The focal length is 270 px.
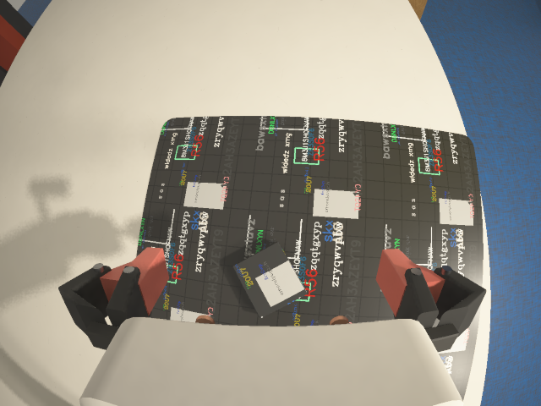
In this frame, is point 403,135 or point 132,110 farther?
point 132,110

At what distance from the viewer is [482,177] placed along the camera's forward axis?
34.01 inches

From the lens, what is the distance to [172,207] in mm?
324

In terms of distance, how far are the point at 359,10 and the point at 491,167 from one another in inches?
36.90

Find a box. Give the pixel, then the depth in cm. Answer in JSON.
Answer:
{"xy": [270, 280], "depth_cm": 26.8}

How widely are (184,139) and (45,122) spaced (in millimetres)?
375

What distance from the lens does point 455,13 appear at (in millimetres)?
1087

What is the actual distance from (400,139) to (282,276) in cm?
22.1

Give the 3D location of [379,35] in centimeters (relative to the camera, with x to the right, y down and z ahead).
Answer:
(17.6, -27.2, 35.5)

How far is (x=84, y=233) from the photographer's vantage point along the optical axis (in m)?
0.335

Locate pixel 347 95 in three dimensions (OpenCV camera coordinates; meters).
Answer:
(0.103, -0.145, 0.333)

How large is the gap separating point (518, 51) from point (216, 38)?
1.876 metres

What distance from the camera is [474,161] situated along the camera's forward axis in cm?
28.9

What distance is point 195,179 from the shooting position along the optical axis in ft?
1.079

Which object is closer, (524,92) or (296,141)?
(296,141)

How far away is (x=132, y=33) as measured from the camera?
433 millimetres

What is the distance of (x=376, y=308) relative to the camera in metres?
0.267

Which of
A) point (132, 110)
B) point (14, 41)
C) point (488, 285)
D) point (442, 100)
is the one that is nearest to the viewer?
point (488, 285)
